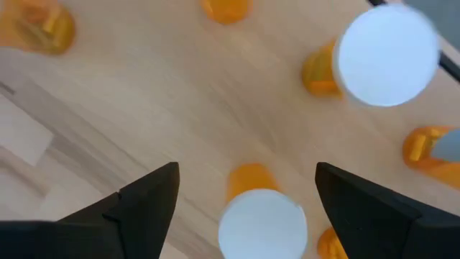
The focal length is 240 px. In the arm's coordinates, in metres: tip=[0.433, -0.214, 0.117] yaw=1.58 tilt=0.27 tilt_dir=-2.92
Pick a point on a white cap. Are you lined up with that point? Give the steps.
White cap: pixel (262, 226)
Spot straight below the gripper: (247, 145)
Error right in the image ≈ 0.007 m
Error up in the image ≈ -0.030 m
Image right, in the arm's axes = (cos(yaw), sin(yaw)) = (cos(1.58), sin(1.58)) = (-0.009, 1.000)
Image up, in the arm's axes = (-sin(yaw), cos(yaw)) = (-1.000, -0.009)
Move = error right × image right + error up × image up = 0.007 × (-0.009, 1.000) + (-0.030) × (-1.000, -0.009) = (0.030, 0.007) m
Target = tip + move = (0.433, -0.214) + (0.030, 0.007) = (0.463, -0.207) m
Length of the move = √(0.030² + 0.007²) = 0.031 m
Lined up (within 0.02 m)? 0.031 ≥ 0.02, so no
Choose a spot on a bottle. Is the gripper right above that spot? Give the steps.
Bottle: pixel (226, 11)
Spot straight below the gripper: (247, 145)
Error right in the image ≈ -0.015 m
Error up in the image ≈ 0.093 m
Image right, in the arm's axes = (cos(yaw), sin(yaw)) = (cos(1.58), sin(1.58)) = (-0.009, 1.000)
Image up, in the arm's axes = (-sin(yaw), cos(yaw)) = (-1.000, -0.009)
Move = error right × image right + error up × image up = -0.015 × (-0.009, 1.000) + 0.093 × (-1.000, -0.009) = (-0.093, -0.016) m
Target = tip + move = (0.433, -0.214) + (-0.093, -0.016) = (0.340, -0.230) m
Length of the move = √((-0.093)² + (-0.016)²) = 0.094 m
Lined up (within 0.02 m)? 0.094 ≥ 0.02, so no
